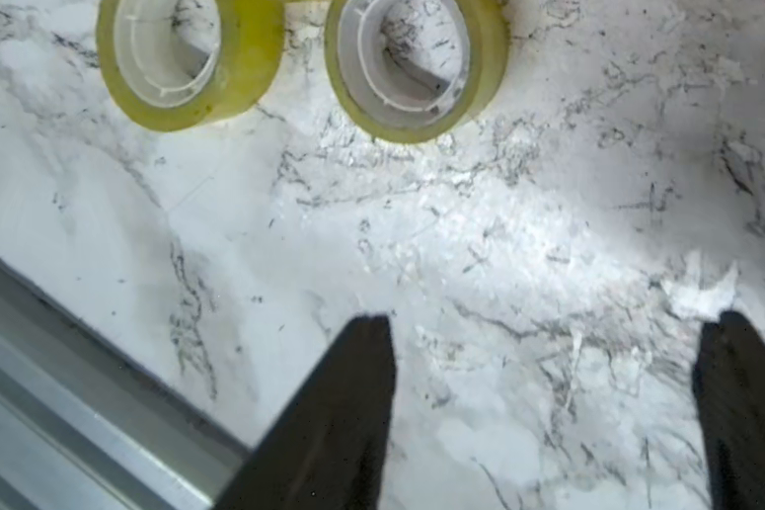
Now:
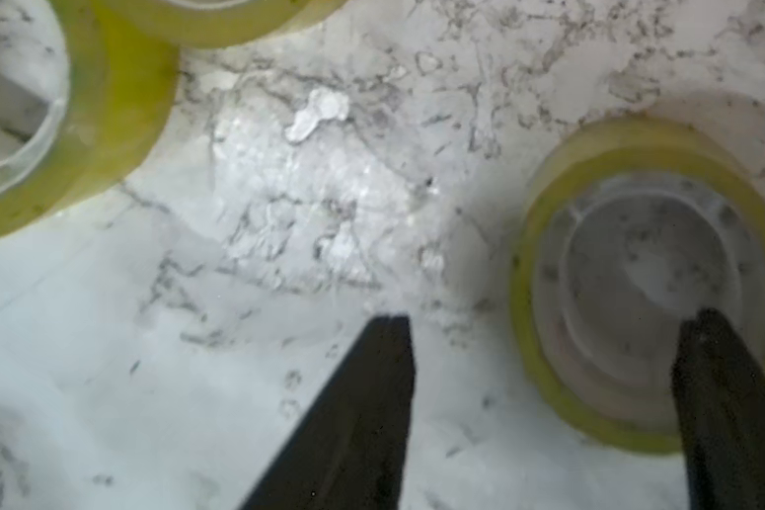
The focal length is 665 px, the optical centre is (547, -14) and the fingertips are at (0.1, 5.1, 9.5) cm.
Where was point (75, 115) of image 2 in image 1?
[224, 50]
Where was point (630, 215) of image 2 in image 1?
[567, 97]
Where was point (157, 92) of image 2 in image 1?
[272, 41]
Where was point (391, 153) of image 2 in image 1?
[413, 70]
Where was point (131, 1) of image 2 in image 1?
out of view
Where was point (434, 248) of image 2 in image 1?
[445, 132]
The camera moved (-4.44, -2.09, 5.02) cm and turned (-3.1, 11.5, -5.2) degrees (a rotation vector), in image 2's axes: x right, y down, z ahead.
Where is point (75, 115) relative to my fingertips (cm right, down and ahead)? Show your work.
Match in image 1: (224, 50)
Lens distortion: small
Without the rotation = (224, 50) rotated by (3.1, -11.5, 5.2) degrees = (36, -20)
Parallax in y = -20 − 115 = -135 px
Pixels from centre = -20 − (-14) = -6 px
Depth = (focal length × move down − pixels from centre × move ahead) ÷ parallax = (665 × (-2.09) − (-6) × 5.02) ÷ (-135) = (-1389.85 − (-30.12)) ÷ (-135) = -1359.73 ÷ (-135) = 10.1 cm
Right of the camera ≈ -7.2 cm
Down from the camera ≈ 1.8 cm
From the fingertips = (right, down, depth) − fingertips = (-7.2, 1.8, 10.1) − (0.1, 5.1, 9.5) = (-7.3, -3.3, 0.6) cm
Would closing now pinch that exact spot? no
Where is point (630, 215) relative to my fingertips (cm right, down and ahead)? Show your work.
Match in image 1: (567, 97)
Lens distortion: small
Without the rotation = (567, 97) rotated by (3.1, -11.5, 5.2) degrees = (424, 57)
Parallax in x = 424 − 630 = -206 px
Pixels from centre = 424 − 547 = -123 px
Depth = (focal length × move right − pixels from centre × move ahead) ÷ parallax = (665 × (-4.44) − (-123) × 5.02) ÷ (-206) = (-2952.6 − (-617.46)) ÷ (-206) = -2335.14 ÷ (-206) = 11.3 cm
Right of the camera ≈ 1.4 cm
Down from the camera ≈ 3.6 cm
From the fingertips = (right, down, depth) − fingertips = (1.4, 3.6, 11.3) − (0.1, 5.1, 9.5) = (1.3, -1.5, 1.8) cm
Would closing now pinch that exact spot? no
